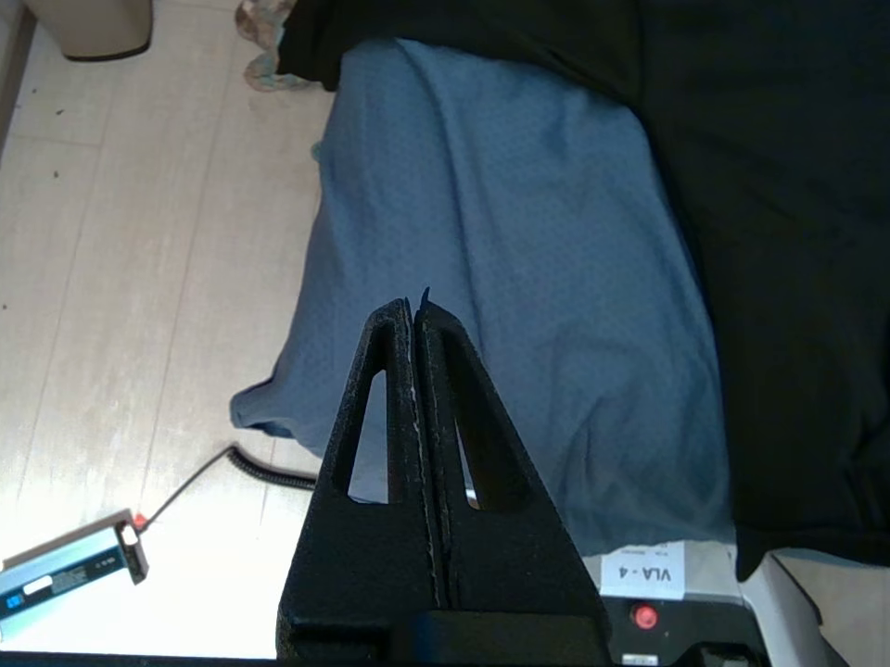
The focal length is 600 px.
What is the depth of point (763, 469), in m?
0.44
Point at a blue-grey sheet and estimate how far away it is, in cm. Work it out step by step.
Position in the image: (495, 202)
Endpoints: (313, 230), (716, 362)
Size in pixels = sqrt((716 - 313)^2 + (362 - 230)^2) = 424 px
Actual size: about 34.0 cm
Depth = focal length * actual size / size in pixels = 600 * 34.0 / 424 = 48.1 cm
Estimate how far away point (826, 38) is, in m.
0.45
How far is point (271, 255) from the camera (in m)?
1.10
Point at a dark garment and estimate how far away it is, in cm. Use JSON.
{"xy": [788, 94], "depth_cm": 44.6}
